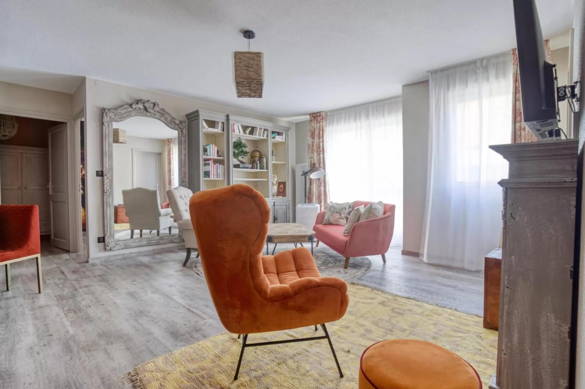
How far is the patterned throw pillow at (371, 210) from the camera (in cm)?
355.1
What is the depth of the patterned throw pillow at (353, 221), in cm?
358.8
